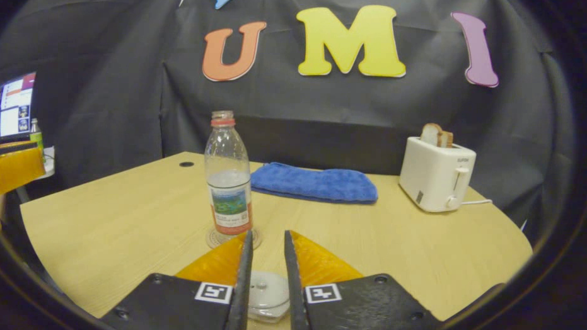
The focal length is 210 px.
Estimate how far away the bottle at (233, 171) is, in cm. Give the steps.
Real size ≈ 5.6 cm
Edge pixels: (206, 175), (249, 170)
Size in pixels = √((249 − 206)² + (175 − 170)²) = 43 px
Distance from the camera = focal length × real size ÷ size in pixels = 210 × 5.6 ÷ 43 = 27.3 cm
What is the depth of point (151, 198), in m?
0.467
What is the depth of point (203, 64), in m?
0.872
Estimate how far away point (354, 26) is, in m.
0.522
